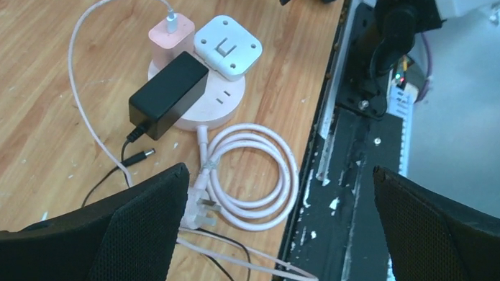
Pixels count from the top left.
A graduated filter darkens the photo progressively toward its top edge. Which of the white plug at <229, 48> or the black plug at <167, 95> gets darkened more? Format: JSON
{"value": "the white plug"}
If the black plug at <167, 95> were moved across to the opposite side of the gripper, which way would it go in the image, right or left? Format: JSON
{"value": "right"}
